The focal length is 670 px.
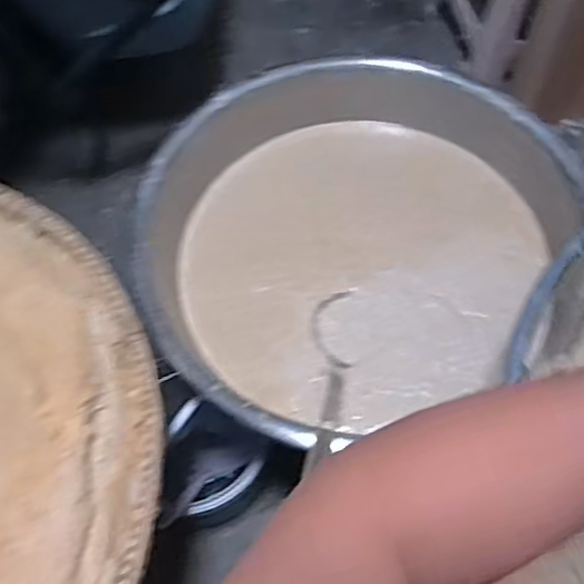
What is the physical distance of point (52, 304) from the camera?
2.548 ft

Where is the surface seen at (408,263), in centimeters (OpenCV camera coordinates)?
(16.6, -4.3, 94.8)

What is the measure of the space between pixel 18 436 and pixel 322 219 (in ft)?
1.712

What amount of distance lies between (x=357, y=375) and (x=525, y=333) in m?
0.257

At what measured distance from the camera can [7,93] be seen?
3.766 ft

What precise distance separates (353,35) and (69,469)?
4.442 ft

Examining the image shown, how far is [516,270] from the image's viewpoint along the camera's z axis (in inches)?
36.86

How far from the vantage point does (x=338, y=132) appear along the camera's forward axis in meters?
0.996

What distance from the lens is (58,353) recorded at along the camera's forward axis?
2.404 ft

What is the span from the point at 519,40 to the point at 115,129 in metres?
0.893

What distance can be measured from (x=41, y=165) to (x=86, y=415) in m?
0.761

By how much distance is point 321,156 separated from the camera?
1001mm

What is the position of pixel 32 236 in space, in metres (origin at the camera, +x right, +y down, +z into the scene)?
(-0.320, -0.071, 0.840)

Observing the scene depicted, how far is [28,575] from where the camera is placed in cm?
62.4

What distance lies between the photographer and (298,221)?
1009mm

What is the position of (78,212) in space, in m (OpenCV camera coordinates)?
(-0.403, -0.155, 1.279)

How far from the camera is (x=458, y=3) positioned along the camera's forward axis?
5.178 ft
